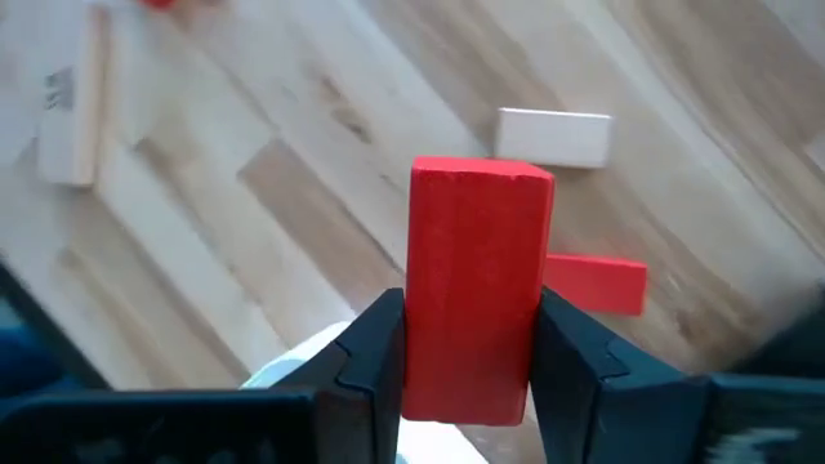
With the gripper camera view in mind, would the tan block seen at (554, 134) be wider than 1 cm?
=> yes
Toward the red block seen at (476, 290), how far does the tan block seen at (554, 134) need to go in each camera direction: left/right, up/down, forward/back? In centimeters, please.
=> left by 6.6, down by 6.9, back by 15.1
